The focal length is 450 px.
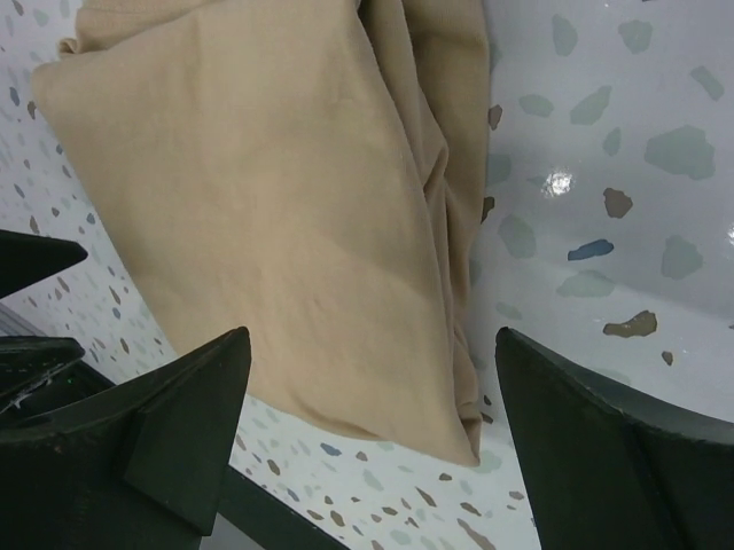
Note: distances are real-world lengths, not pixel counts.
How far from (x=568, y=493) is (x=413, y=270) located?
0.09 meters

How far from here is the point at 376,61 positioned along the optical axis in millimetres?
124

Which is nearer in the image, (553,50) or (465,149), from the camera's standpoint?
(553,50)

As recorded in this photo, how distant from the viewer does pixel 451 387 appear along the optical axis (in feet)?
0.58

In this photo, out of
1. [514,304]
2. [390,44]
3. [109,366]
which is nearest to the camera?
[390,44]

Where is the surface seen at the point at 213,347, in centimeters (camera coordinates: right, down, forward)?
(-4.3, 1.7, 11.9)

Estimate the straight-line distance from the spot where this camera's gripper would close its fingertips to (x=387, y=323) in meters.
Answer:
0.03

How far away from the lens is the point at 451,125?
16.3cm

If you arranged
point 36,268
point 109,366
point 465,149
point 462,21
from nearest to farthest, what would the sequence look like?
point 462,21 → point 465,149 → point 36,268 → point 109,366

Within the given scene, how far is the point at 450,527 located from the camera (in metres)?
0.29

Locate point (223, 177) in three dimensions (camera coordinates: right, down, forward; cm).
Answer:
(-7.0, -4.8, 20.5)

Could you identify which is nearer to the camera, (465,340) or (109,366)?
(465,340)

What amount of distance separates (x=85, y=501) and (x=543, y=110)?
0.16 meters

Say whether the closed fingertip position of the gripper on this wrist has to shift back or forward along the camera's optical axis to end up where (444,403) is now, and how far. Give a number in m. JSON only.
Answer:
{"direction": "forward", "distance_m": 0.034}

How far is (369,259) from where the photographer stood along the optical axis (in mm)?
169

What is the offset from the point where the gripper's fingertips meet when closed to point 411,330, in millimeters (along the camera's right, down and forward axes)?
(15, 1, 23)

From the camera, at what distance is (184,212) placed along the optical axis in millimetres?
232

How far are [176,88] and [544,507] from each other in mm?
209

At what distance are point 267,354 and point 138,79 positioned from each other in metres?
0.14

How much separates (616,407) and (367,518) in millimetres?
318

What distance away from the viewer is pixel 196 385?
0.10 meters

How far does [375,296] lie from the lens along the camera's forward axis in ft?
0.58

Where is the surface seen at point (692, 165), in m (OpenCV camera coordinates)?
(0.096, -0.036, 0.136)

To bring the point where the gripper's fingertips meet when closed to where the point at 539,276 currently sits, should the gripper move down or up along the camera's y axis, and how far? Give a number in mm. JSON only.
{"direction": "up", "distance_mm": 20}

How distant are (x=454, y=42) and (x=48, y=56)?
290 mm

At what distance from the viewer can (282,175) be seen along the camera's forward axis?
0.18m
